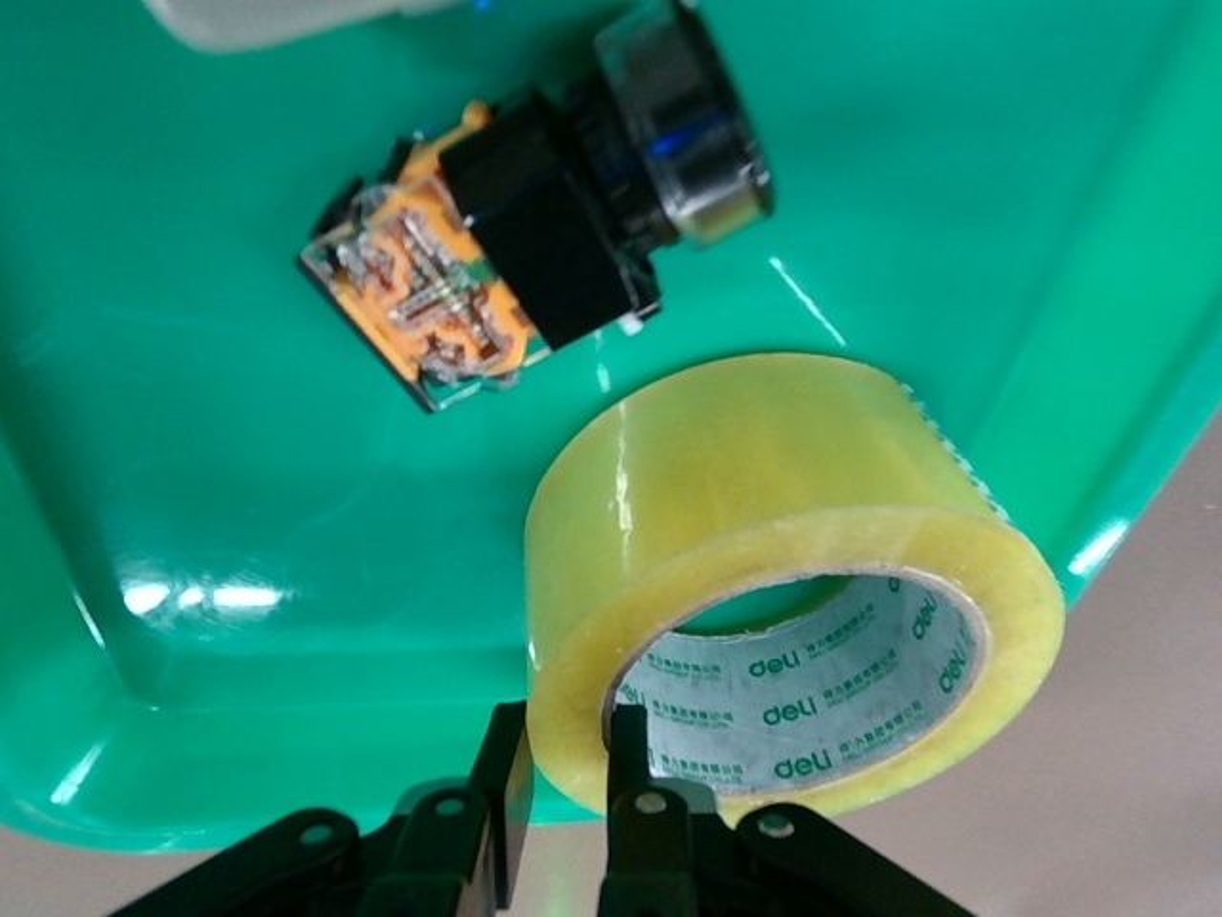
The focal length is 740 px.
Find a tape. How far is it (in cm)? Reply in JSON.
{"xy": [770, 562], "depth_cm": 12.5}
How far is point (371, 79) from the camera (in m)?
0.115
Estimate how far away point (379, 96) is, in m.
0.116
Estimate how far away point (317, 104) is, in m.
0.116
